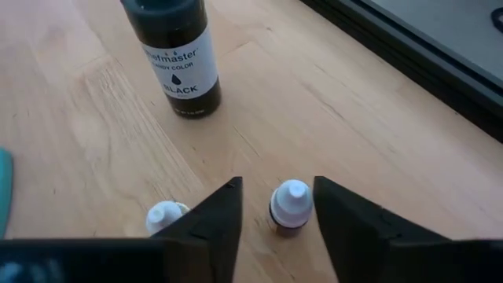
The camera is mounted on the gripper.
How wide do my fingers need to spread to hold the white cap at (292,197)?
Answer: 0.7 inches.
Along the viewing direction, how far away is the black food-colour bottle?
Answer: 4.0 inches.
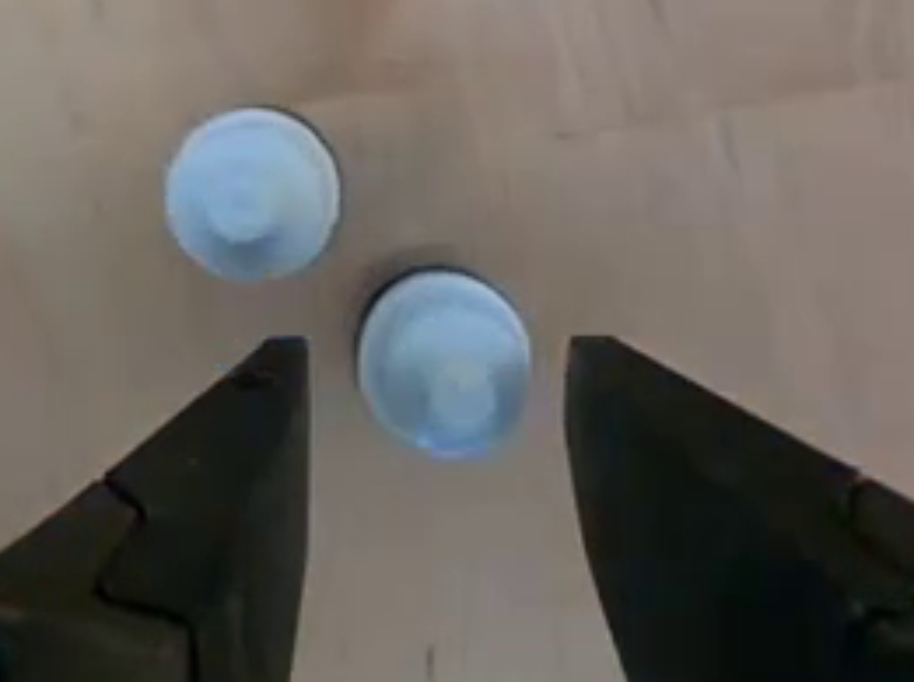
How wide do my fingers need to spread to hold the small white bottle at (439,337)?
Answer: 0.7 inches.
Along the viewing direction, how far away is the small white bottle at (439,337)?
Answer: 4.5 inches.
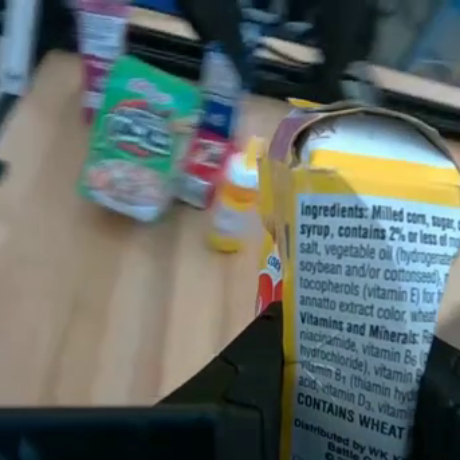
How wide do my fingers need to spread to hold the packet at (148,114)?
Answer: 2.9 inches.
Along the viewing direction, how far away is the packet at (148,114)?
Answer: 13.9 inches.
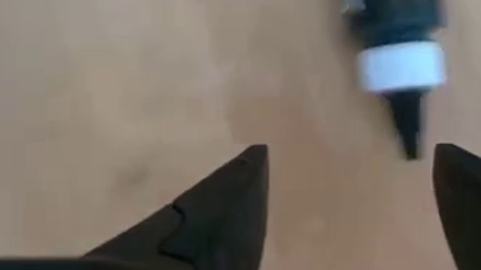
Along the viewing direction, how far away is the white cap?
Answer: 6.0 inches.
